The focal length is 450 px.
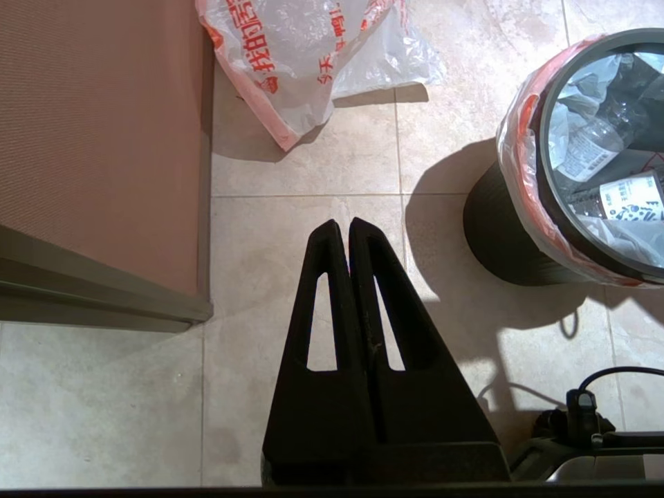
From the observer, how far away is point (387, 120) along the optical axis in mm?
787

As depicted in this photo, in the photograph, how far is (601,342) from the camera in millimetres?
713

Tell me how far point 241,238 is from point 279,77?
0.847 feet

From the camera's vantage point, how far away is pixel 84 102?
27.1 cm

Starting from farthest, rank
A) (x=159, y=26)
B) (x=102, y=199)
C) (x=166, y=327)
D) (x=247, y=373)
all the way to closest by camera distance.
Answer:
(x=247, y=373) > (x=166, y=327) > (x=159, y=26) > (x=102, y=199)

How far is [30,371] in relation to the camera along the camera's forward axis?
64.7 centimetres

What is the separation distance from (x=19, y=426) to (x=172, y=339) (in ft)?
0.82

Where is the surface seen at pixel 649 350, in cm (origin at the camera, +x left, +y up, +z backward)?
(-47.6, -15.3, -71.5)

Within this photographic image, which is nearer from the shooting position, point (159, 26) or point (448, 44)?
point (159, 26)

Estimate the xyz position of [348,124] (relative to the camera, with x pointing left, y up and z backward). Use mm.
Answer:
(-26, 211, -779)

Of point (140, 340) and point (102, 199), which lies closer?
point (102, 199)

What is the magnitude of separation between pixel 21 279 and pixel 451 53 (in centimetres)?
79.8

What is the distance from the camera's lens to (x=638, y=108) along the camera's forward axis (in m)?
0.52

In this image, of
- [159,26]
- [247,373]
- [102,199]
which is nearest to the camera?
[102,199]

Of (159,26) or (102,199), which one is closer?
(102,199)

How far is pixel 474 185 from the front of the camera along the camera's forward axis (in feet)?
2.52

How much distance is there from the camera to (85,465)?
62.5cm

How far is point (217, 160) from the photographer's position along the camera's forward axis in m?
0.74

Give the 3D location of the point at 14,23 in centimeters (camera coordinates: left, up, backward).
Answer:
(14.6, 10.3, -20.1)

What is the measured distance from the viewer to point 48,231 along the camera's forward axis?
8.94 inches

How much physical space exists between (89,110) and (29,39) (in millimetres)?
67

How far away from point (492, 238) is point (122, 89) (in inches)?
19.51

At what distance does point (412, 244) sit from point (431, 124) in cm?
21.7
